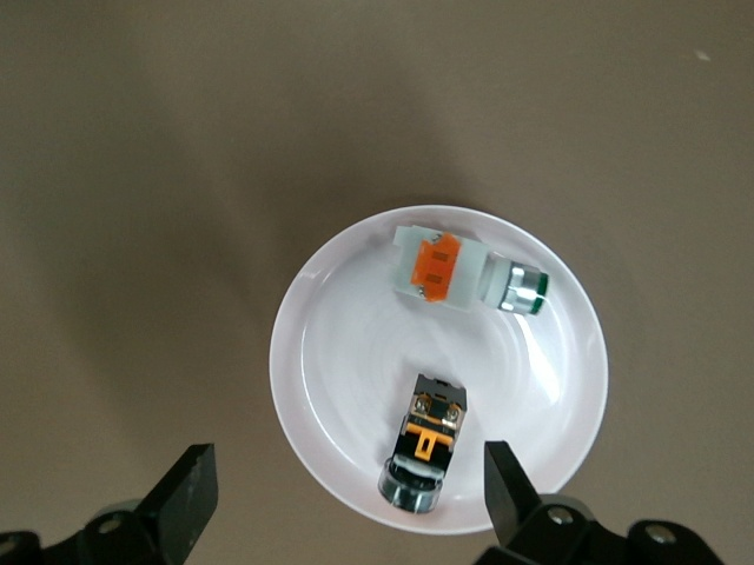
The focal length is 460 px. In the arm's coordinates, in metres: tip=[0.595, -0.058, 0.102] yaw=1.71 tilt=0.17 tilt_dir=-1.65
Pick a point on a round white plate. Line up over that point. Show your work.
Round white plate: pixel (351, 346)
Spot straight below the gripper: (389, 370)
Error right in the picture ≈ -0.022 m
Error up in the picture ≈ 0.014 m
Picture right, in the arm's axes = (cos(yaw), sin(yaw)) = (cos(1.71), sin(1.71)) = (-0.139, 0.990)
Picture up, in the arm's axes = (-sin(yaw), cos(yaw)) = (-0.990, -0.139)
Move = error right × picture right + error up × picture up = -0.022 × (-0.139, 0.990) + 0.014 × (-0.990, -0.139) = (-0.011, -0.024) m
Target = tip + move = (0.595, -0.058) + (-0.011, -0.024) = (0.584, -0.082) m
Length of the move = √((-0.011)² + (-0.024)²) = 0.026 m
Lined up to begin with (within 0.02 m)? 0.026 ≥ 0.02, so no
